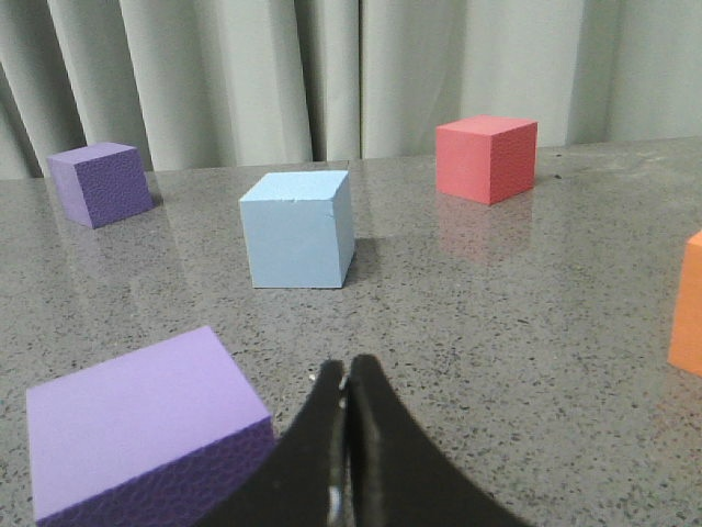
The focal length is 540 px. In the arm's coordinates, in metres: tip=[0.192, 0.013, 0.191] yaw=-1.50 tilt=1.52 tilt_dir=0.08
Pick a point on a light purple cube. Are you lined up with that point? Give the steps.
Light purple cube: at (143, 423)
Where the gripper would land if it went straight down: below the picture
Offset right in the picture ≈ -0.065 m
Offset up in the picture ≈ 0.028 m
Picture right, in the arm's axes = (cos(yaw), sin(yaw)) = (cos(-1.50), sin(-1.50)) = (0.071, -0.997)
Picture up, in the arm's axes = (-sin(yaw), cos(yaw)) = (0.997, 0.071)
Move = offset right × picture right + offset up × picture up = -0.065 × (0.071, -0.997) + 0.028 × (0.997, 0.071) = (0.023, 0.067) m
Goal = tip + move = (0.192, 0.013) + (0.023, 0.067) = (0.215, 0.080) m
Length of the move = √(0.023² + 0.067²) = 0.071 m
Lined up (within 0.02 m)? 0.071 ≥ 0.02, so no
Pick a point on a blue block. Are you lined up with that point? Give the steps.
Blue block: at (297, 228)
Where the gripper would land if it went straight down: below the picture
Offset right in the picture ≈ -0.041 m
Offset up in the picture ≈ 0.216 m
Picture right, in the arm's axes = (cos(yaw), sin(yaw)) = (cos(-1.50), sin(-1.50)) = (0.071, -0.997)
Picture up, in the arm's axes = (-sin(yaw), cos(yaw)) = (0.997, 0.071)
Move = offset right × picture right + offset up × picture up = -0.041 × (0.071, -0.997) + 0.216 × (0.997, 0.071) = (0.212, 0.056) m
Goal = tip + move = (0.192, 0.013) + (0.212, 0.056) = (0.404, 0.069) m
Length of the move = √(0.212² + 0.056²) = 0.219 m
Lined up (within 0.02 m)? 0.219 ≥ 0.02, so no
